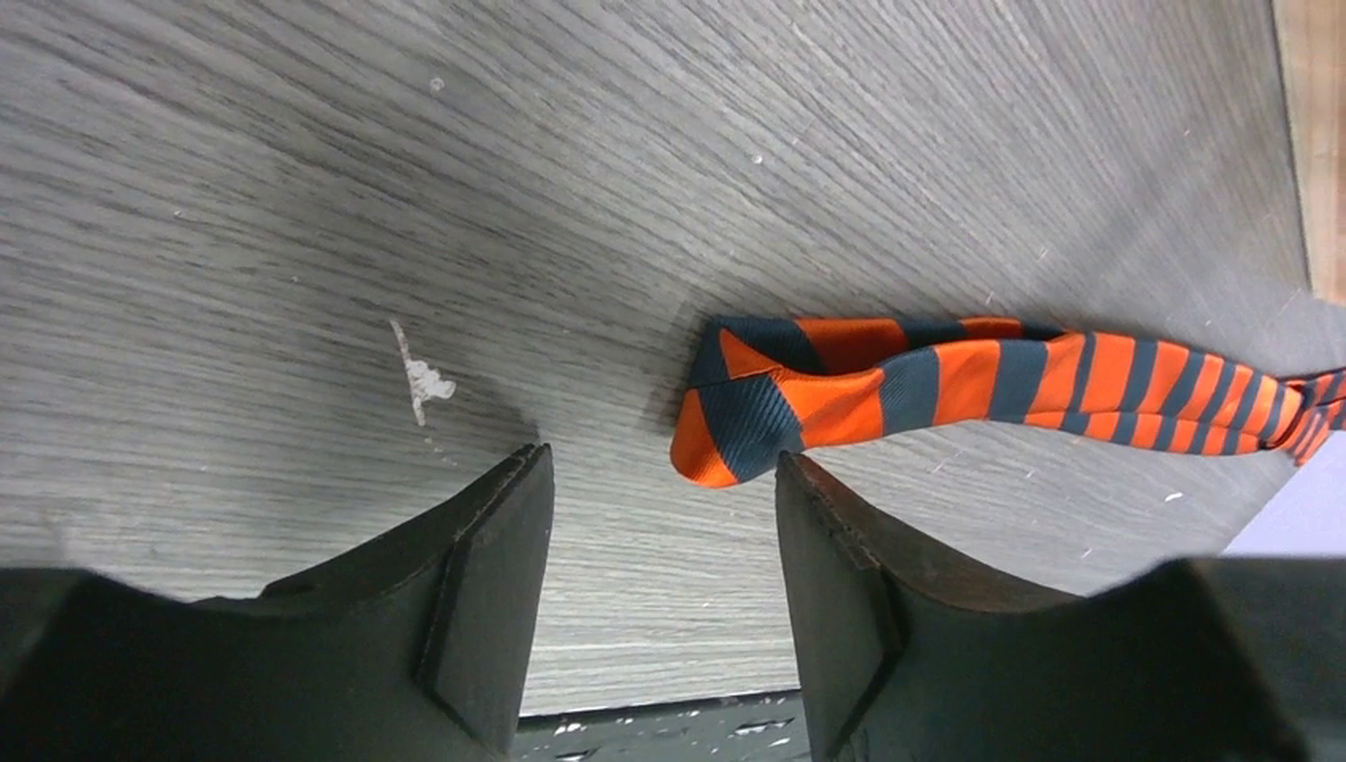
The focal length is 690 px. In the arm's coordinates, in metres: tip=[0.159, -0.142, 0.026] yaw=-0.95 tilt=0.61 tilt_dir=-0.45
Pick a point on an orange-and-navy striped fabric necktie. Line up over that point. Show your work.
Orange-and-navy striped fabric necktie: at (800, 384)
Spot straight below the gripper: (624, 427)
Error right in the image ≈ 0.033 m
Error up in the image ≈ 0.013 m
Image right, in the arm's axes = (cos(yaw), sin(yaw)) = (cos(-0.95), sin(-0.95)) = (0.582, -0.813)
Image up, in the arm's axes = (-sin(yaw), cos(yaw)) = (0.813, 0.582)
Move = error right × image right + error up × image up = 0.033 × (0.582, -0.813) + 0.013 × (0.813, 0.582) = (0.030, -0.019) m
Goal = tip + move = (0.159, -0.142) + (0.030, -0.019) = (0.189, -0.161) m
Length of the move = √(0.030² + (-0.019)²) = 0.036 m
Already lined up (within 0.02 m)? 0.036 ≥ 0.02, so no
